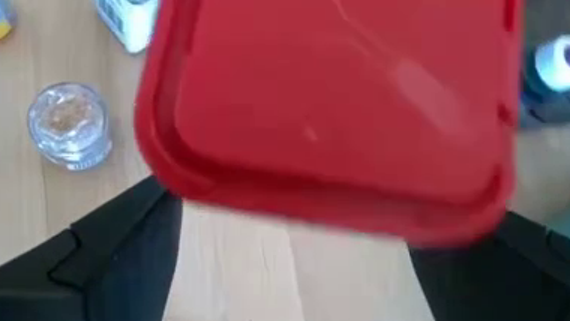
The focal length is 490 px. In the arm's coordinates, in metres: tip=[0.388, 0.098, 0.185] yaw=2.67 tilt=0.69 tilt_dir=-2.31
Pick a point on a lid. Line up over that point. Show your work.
Lid: at (222, 177)
Spot straight below the gripper: (298, 188)
Error right in the picture ≈ -0.025 m
Error up in the picture ≈ -0.006 m (measured in the arm's xy plane; from this camera angle, the point appears above the landing spot)
Picture right, in the arm's axes = (cos(yaw), sin(yaw)) = (cos(2.67), sin(2.67)) = (-0.891, 0.454)
Picture up, in the arm's axes = (-sin(yaw), cos(yaw)) = (-0.454, -0.891)
Move = error right × picture right + error up × picture up = -0.025 × (-0.891, 0.454) + (-0.006) × (-0.454, -0.891) = (0.025, -0.006) m
Target = tip + move = (0.388, 0.098) + (0.025, -0.006) = (0.413, 0.092) m
Length of the move = √(0.025² + (-0.006)²) = 0.026 m
Already lined up (within 0.02 m)? 0.026 ≥ 0.02, so no
